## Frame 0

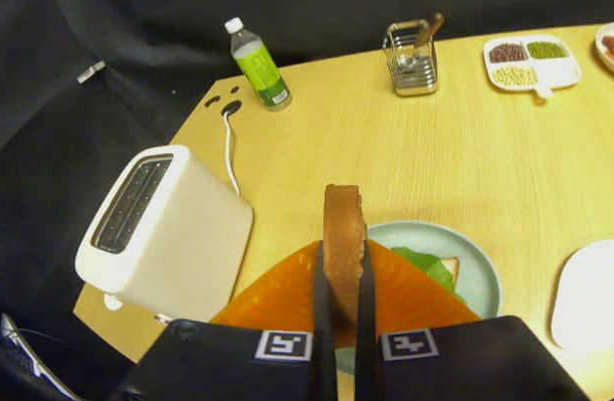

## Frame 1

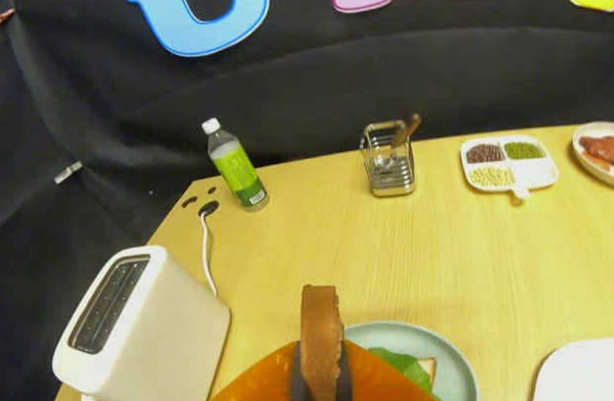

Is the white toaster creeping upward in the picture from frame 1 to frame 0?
yes
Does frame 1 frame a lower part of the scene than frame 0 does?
no
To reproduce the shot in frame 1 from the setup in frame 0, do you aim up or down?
up
